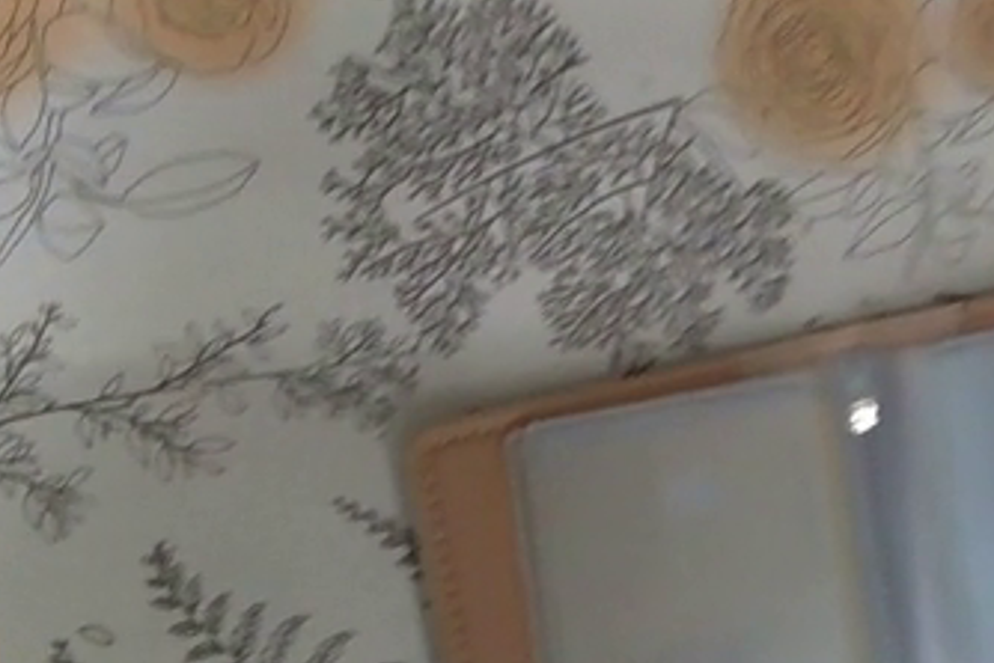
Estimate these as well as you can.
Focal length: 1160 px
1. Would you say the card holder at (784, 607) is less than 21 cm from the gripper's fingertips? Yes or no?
Yes
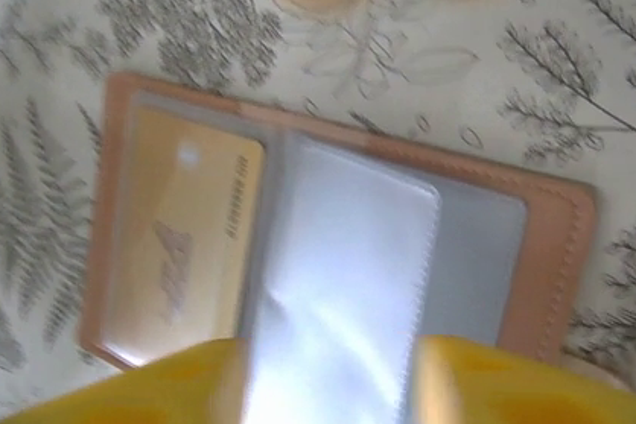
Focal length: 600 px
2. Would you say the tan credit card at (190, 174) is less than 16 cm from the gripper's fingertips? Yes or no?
Yes
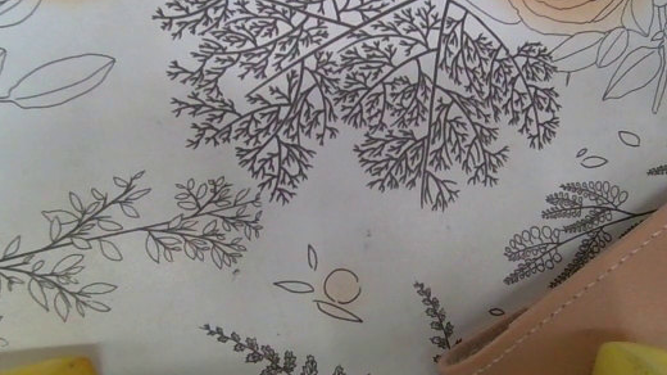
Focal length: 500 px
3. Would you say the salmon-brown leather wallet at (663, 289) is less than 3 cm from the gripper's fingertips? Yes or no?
No
